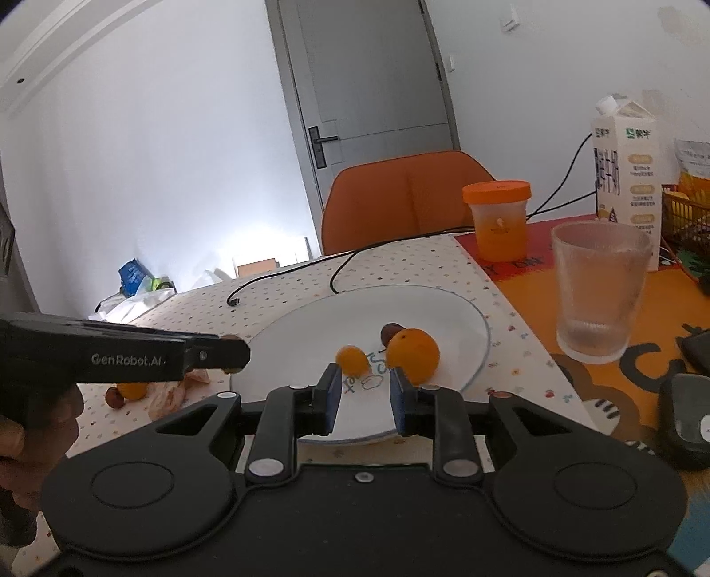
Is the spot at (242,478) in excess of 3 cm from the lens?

yes

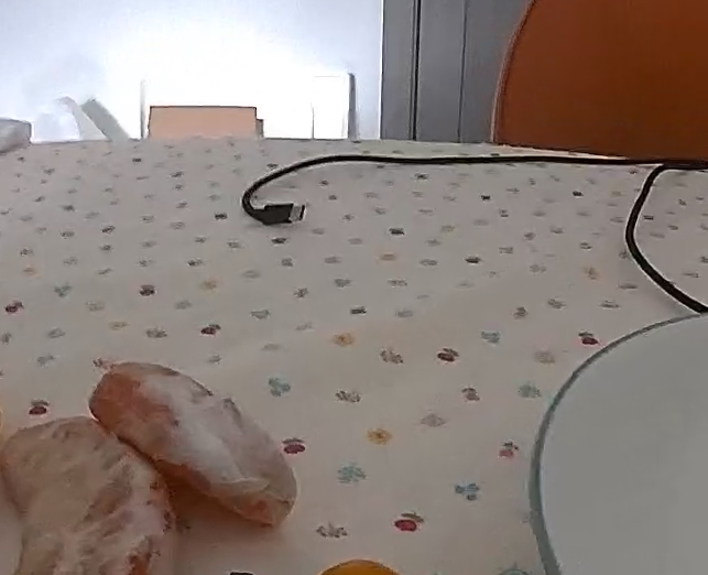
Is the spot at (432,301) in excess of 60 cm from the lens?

no

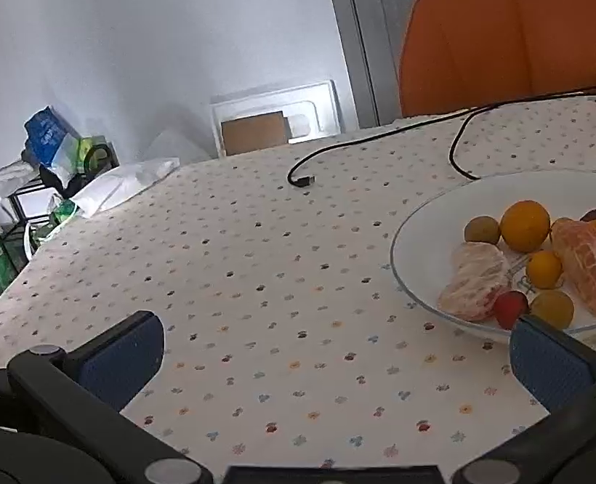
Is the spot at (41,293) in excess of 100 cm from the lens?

no

